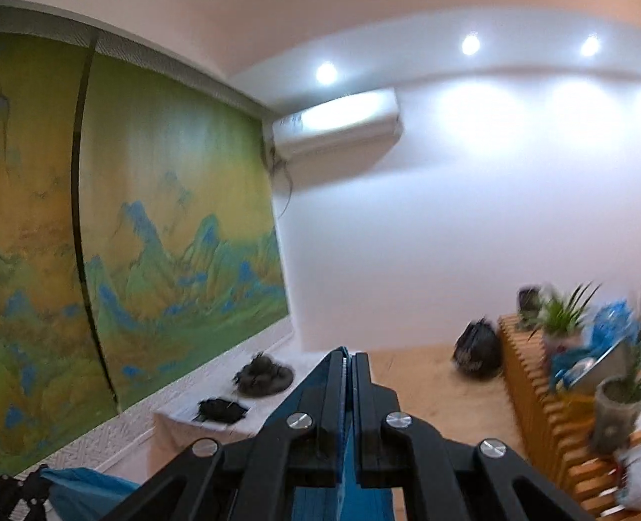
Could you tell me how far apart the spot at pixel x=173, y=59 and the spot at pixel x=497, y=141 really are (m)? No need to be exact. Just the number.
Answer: 1.9
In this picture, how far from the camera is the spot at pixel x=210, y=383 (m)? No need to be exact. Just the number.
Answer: 1.3
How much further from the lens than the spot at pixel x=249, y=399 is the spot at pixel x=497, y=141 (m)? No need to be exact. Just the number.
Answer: 0.6
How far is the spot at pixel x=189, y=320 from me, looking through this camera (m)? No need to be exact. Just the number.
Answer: 1.3
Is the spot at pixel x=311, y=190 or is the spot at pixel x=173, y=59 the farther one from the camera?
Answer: spot at pixel x=311, y=190
